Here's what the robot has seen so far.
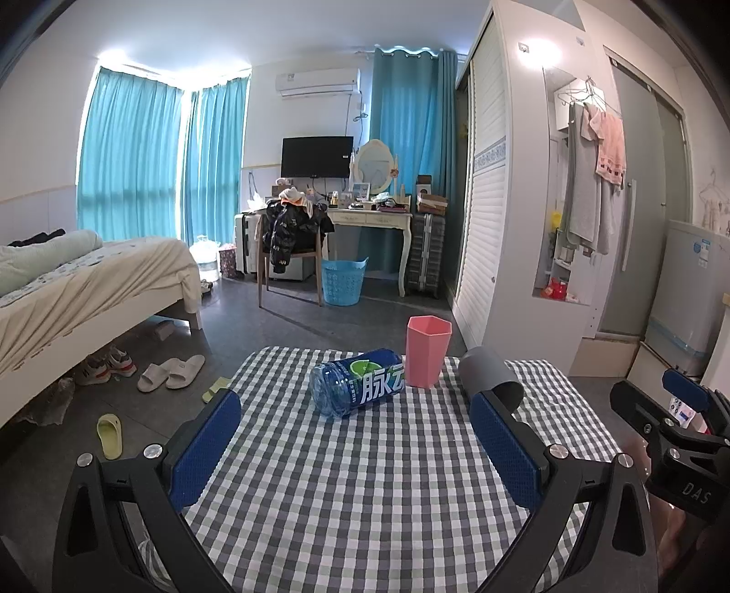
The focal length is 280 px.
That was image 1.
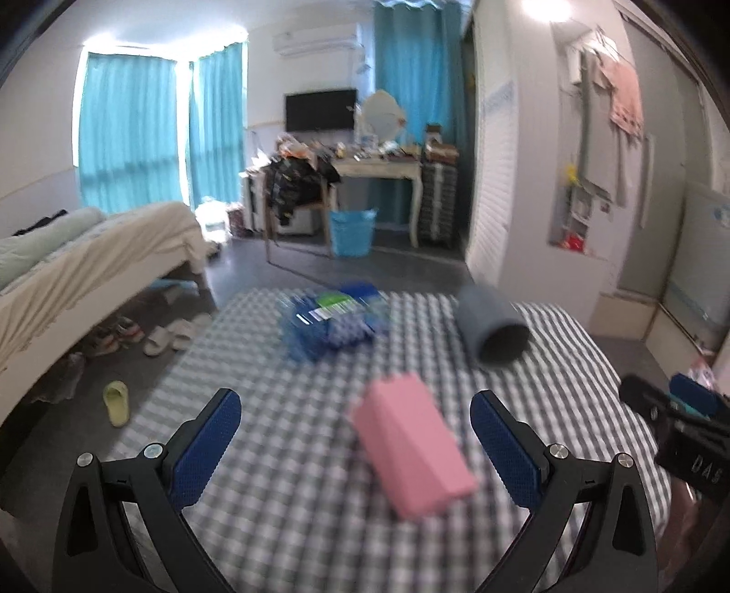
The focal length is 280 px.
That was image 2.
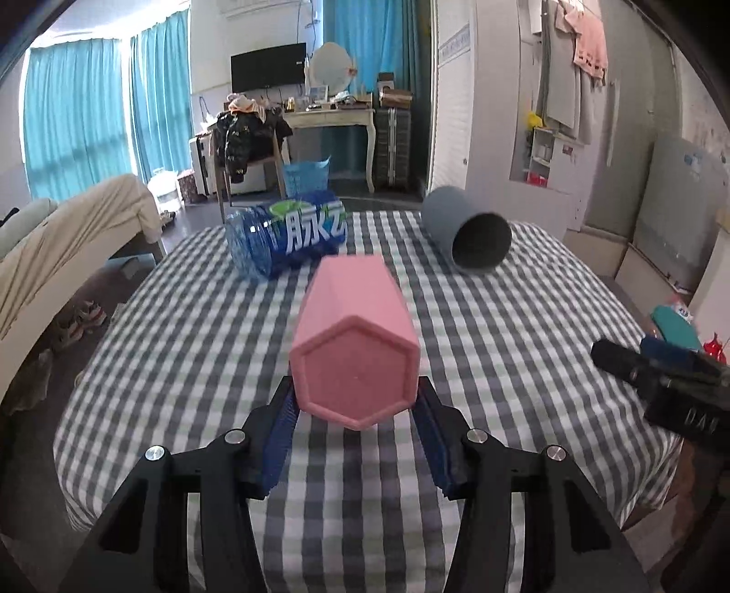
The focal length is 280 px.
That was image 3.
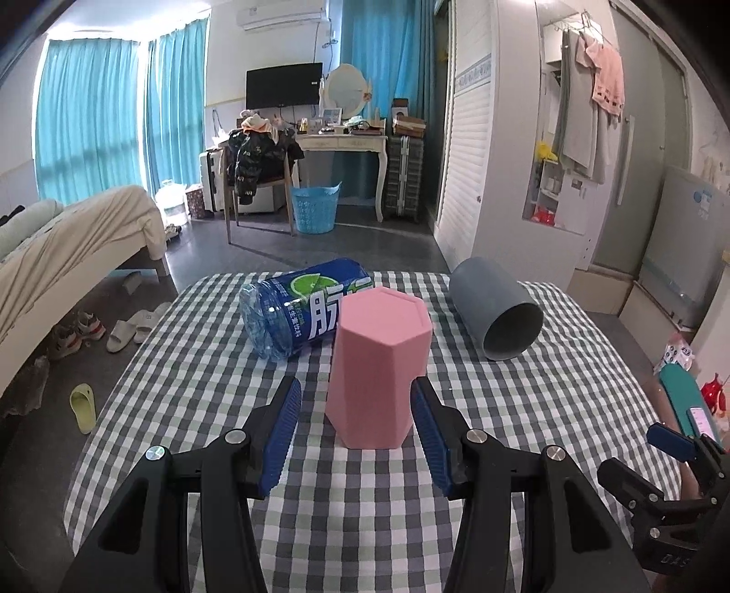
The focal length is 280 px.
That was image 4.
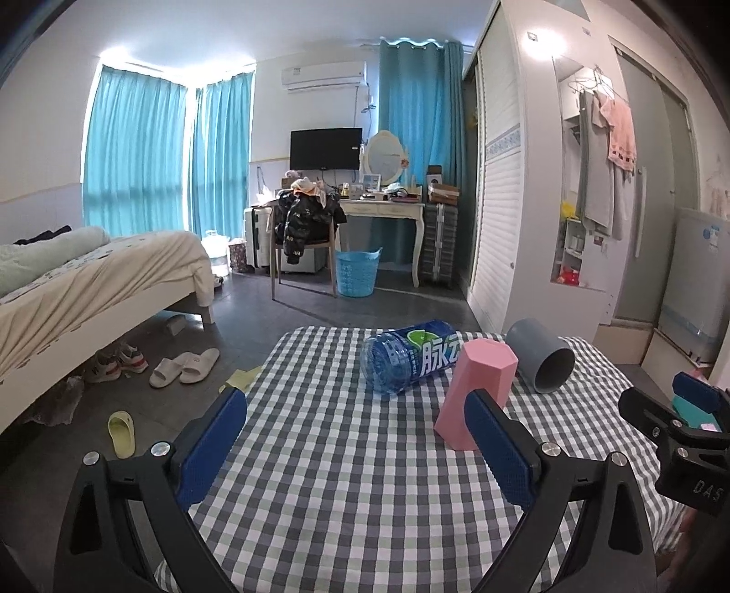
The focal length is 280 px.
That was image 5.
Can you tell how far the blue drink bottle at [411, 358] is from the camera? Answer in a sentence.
The camera is separated from the blue drink bottle at [411, 358] by 0.29 m.
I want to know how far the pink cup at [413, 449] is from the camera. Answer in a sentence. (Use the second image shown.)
Measured from the camera, the pink cup at [413, 449] is 0.16 m away.
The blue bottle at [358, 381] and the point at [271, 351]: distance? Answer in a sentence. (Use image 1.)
The distance separating the blue bottle at [358, 381] and the point at [271, 351] is roughly 0.22 m.
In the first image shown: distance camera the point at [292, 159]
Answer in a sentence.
Along the camera's viewing axis, the point at [292, 159] is 2.49 m out.
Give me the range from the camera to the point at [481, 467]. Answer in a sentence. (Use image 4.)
The z-distance from the camera to the point at [481, 467] is 0.06 m.
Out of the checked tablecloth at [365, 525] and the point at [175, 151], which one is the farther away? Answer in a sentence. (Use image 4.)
Of the checked tablecloth at [365, 525] and the point at [175, 151], the more remote from the camera is the point at [175, 151].
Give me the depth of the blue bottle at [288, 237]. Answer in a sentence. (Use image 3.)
Measured from the camera, the blue bottle at [288, 237] is 0.24 m away.
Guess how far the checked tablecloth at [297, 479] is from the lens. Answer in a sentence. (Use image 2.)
The z-distance from the camera to the checked tablecloth at [297, 479] is 0.19 m.
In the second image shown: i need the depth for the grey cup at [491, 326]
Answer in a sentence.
Along the camera's viewing axis, the grey cup at [491, 326] is 0.26 m out.
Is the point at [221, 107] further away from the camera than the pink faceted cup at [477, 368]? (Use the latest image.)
Yep.
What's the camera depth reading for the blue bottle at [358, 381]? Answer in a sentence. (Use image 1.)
From the lens, the blue bottle at [358, 381] is about 0.32 m away.
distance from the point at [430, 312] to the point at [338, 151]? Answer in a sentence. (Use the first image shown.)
The 3D distance between the point at [430, 312] and the point at [338, 151] comes to 1.75 m.
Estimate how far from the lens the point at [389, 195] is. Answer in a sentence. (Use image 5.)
The depth of the point at [389, 195] is 2.23 m.
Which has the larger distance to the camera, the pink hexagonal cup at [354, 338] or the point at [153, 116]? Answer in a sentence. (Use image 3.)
For the pink hexagonal cup at [354, 338] versus the point at [153, 116], the deeper object is the point at [153, 116].
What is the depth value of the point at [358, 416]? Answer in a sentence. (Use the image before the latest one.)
By my estimate, the point at [358, 416] is 0.16 m from the camera.
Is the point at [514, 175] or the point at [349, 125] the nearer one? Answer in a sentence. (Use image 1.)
Between the point at [349, 125] and the point at [514, 175], the nearer to the camera turns out to be the point at [514, 175].
